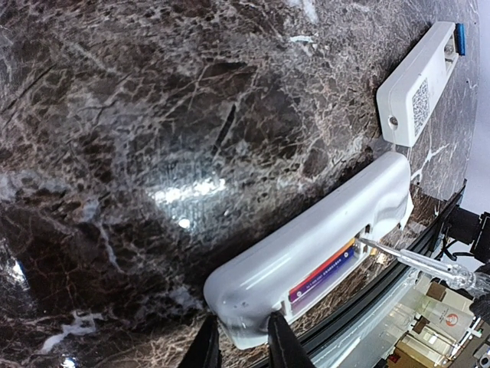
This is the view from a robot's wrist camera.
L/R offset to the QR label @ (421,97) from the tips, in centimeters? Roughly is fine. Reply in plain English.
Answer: 10 centimetres to the right.
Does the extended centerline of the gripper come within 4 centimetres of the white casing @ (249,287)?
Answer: yes
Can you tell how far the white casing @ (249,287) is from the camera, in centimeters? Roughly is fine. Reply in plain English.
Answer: About 9 centimetres.
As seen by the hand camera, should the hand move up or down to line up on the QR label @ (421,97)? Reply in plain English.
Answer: Direction: up.
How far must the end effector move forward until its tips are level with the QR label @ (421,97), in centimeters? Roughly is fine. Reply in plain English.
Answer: 6 centimetres from the fingertips.
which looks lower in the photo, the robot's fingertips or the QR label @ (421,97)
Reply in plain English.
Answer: The robot's fingertips are lower in the photo.
